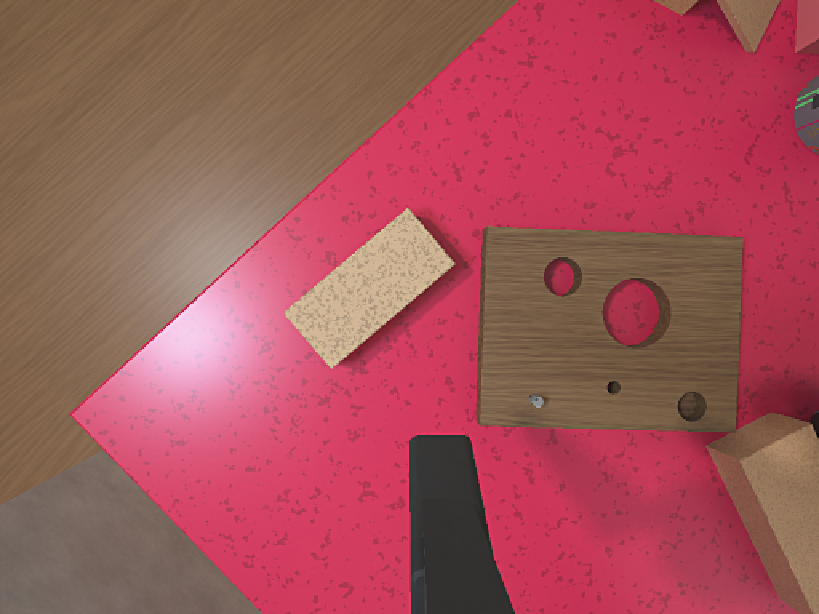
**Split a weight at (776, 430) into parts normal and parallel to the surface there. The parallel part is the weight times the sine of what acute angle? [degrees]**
89

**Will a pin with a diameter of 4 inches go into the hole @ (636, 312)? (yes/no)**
no

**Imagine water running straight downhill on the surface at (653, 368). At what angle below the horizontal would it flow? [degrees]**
0

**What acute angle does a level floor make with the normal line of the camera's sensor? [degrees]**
87

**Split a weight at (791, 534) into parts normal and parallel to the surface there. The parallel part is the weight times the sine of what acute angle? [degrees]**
0

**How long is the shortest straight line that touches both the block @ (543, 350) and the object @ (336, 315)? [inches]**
1

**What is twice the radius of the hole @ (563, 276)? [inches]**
1

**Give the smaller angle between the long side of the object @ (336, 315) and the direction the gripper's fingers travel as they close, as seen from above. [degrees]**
40

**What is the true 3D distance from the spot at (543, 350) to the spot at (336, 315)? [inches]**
6

